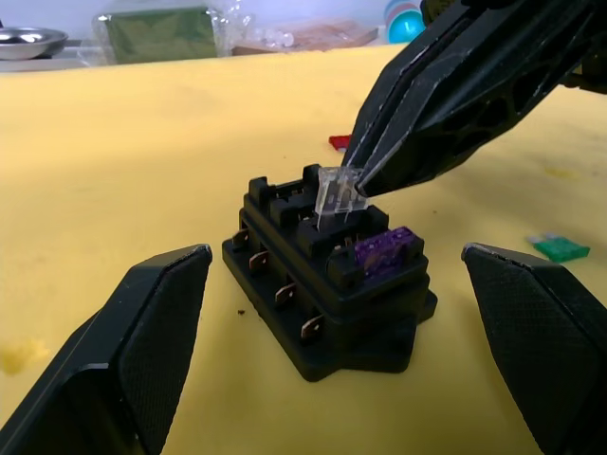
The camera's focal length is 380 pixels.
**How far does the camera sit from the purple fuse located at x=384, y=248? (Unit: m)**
Approximately 0.099 meters

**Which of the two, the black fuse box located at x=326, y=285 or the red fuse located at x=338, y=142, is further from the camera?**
The red fuse

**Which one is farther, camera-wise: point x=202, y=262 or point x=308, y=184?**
Point x=308, y=184

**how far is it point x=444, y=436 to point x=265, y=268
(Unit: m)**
Approximately 0.073 meters

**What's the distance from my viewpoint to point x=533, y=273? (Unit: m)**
Approximately 0.075 meters

